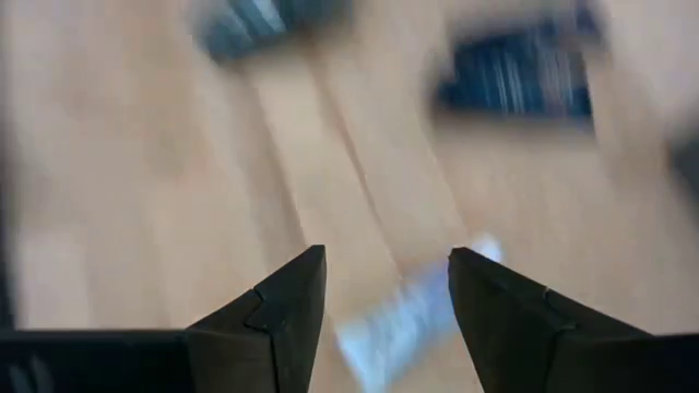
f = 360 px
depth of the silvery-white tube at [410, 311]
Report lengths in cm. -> 19.4 cm
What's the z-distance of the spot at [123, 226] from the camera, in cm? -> 21.4 cm
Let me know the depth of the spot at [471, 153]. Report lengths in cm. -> 21.2 cm
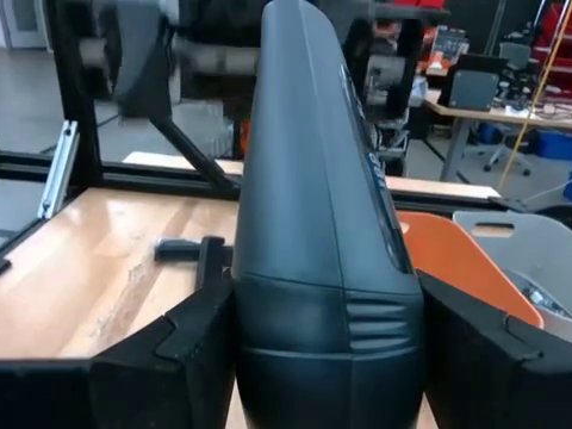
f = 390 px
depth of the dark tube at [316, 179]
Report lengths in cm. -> 8.3 cm
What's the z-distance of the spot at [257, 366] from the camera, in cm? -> 7.7 cm
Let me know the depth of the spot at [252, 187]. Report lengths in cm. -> 8.8 cm
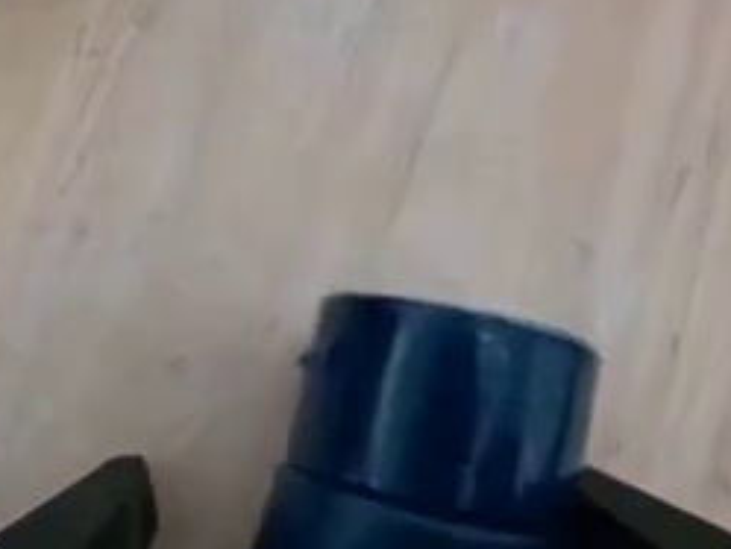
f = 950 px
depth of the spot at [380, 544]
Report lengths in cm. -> 8.1 cm
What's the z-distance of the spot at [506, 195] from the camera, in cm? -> 11.4 cm
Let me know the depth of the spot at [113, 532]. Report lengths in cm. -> 8.5 cm
